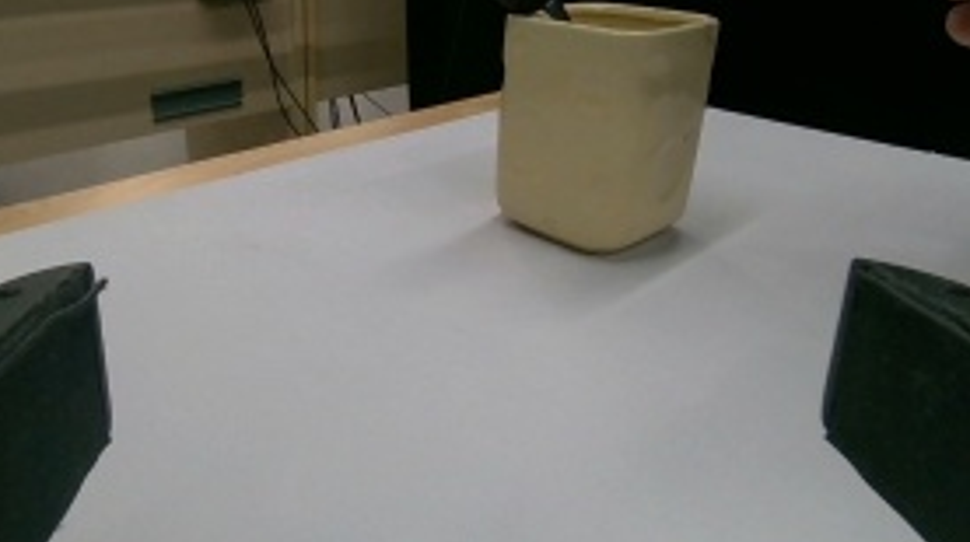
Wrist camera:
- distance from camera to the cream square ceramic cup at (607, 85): 0.33 metres
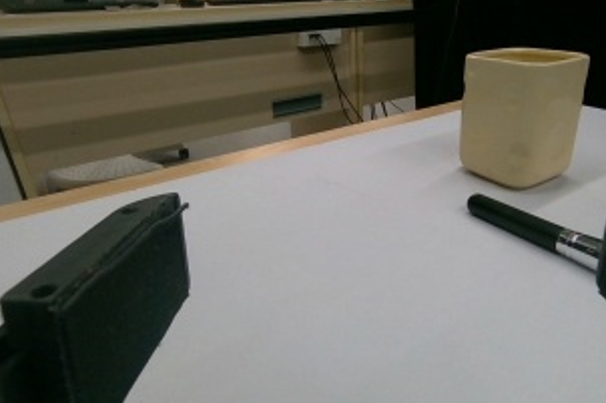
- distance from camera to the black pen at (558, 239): 0.28 metres
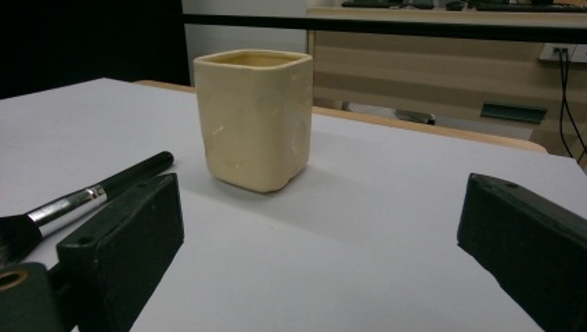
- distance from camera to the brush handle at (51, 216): 0.22 metres
